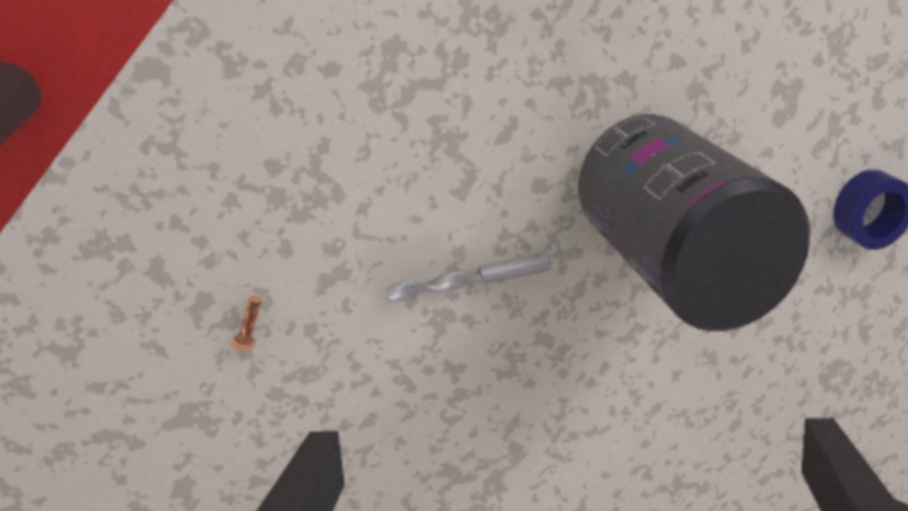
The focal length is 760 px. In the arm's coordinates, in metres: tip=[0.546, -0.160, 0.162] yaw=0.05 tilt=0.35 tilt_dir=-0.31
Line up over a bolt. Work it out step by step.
Bolt: pixel (247, 327)
Spot straight below the gripper: (417, 153)
Error right in the image ≈ -0.092 m
Error up in the image ≈ -0.075 m
Image right, in the arm's axes = (cos(yaw), sin(yaw)) = (cos(0.05), sin(0.05)) = (0.999, 0.050)
Image up, in the arm's axes = (-sin(yaw), cos(yaw)) = (-0.050, 0.999)
Move = error right × image right + error up × image up = -0.092 × (0.999, 0.050) + (-0.075) × (-0.050, 0.999) = (-0.088, -0.080) m
New position = tip + move = (0.546, -0.160) + (-0.088, -0.080) = (0.458, -0.240) m
Distance to move = √((-0.088)² + (-0.080)²) = 0.119 m
Lined up before the move (within 0.02 m)? 0.119 ≥ 0.02, so no
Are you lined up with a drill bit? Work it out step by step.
Drill bit: pixel (464, 278)
Spot straight below the gripper: (417, 153)
Error right in the image ≈ 0.017 m
Error up in the image ≈ -0.070 m
Image right, in the arm's axes = (cos(yaw), sin(yaw)) = (cos(0.05), sin(0.05)) = (0.999, 0.050)
Image up, in the arm's axes = (-sin(yaw), cos(yaw)) = (-0.050, 0.999)
Move = error right × image right + error up × image up = 0.017 × (0.999, 0.050) + (-0.070) × (-0.050, 0.999) = (0.020, -0.069) m
New position = tip + move = (0.546, -0.160) + (0.020, -0.069) = (0.566, -0.229) m
Distance to move = √(0.020² + (-0.069)²) = 0.072 m
Lined up (within 0.02 m)? 0.072 ≥ 0.02, so no
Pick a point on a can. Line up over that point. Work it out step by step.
Can: pixel (695, 221)
Spot straight below the gripper: (417, 153)
Error right in the image ≈ 0.096 m
Error up in the image ≈ -0.008 m
Image right, in the arm's axes = (cos(yaw), sin(yaw)) = (cos(0.05), sin(0.05)) = (0.999, 0.050)
Image up, in the arm's axes = (-sin(yaw), cos(yaw)) = (-0.050, 0.999)
Move = error right × image right + error up × image up = 0.096 × (0.999, 0.050) + (-0.008) × (-0.050, 0.999) = (0.096, -0.003) m
New position = tip + move = (0.546, -0.160) + (0.096, -0.003) = (0.642, -0.163) m
Distance to move = √(0.096² + (-0.003)²) = 0.096 m
Lined up before the move (within 0.02 m)? 0.096 ≥ 0.02, so no
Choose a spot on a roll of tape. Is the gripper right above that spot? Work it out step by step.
Roll of tape: pixel (888, 214)
Spot straight below the gripper: (417, 153)
Error right in the image ≈ 0.293 m
Error up in the image ≈ -0.082 m
Image right, in the arm's axes = (cos(yaw), sin(yaw)) = (cos(0.05), sin(0.05)) = (0.999, 0.050)
Image up, in the arm's axes = (-sin(yaw), cos(yaw)) = (-0.050, 0.999)
Move = error right × image right + error up × image up = 0.293 × (0.999, 0.050) + (-0.082) × (-0.050, 0.999) = (0.297, -0.067) m
New position = tip + move = (0.546, -0.160) + (0.297, -0.067) = (0.843, -0.227) m
Distance to move = √(0.297² + (-0.067)²) = 0.304 m
Lined up (within 0.02 m)? 0.304 ≥ 0.02, so no
